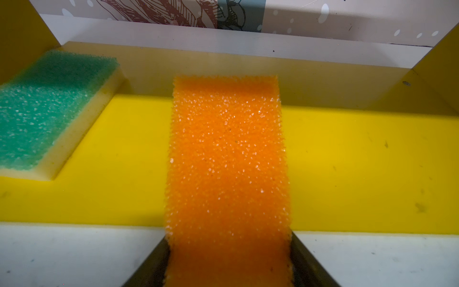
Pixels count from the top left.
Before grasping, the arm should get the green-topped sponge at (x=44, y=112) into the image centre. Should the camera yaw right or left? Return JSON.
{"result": "left"}
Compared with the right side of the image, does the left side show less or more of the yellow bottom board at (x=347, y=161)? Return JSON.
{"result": "less"}
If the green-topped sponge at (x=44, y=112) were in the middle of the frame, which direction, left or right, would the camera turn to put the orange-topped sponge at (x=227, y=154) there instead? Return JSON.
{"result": "right"}
